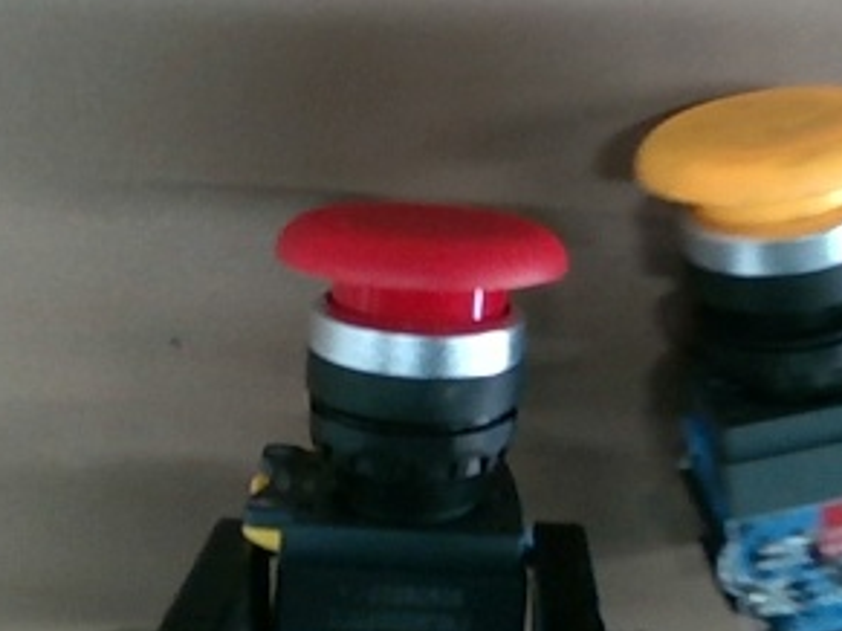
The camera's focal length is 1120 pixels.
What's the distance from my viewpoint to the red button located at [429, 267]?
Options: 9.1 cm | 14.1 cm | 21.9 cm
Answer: 14.1 cm
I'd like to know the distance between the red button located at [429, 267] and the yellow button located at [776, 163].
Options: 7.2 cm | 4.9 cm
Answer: 4.9 cm
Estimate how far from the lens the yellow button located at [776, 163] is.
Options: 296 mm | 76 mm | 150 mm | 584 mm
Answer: 150 mm
